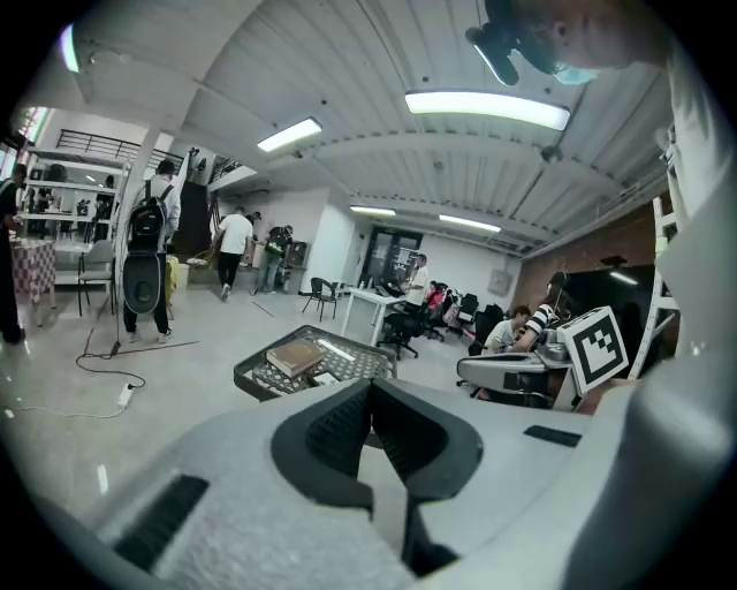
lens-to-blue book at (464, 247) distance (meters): blue book not visible
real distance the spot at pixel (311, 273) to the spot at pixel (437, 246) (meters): 3.57
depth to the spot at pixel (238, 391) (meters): 1.02
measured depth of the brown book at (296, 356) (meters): 0.66
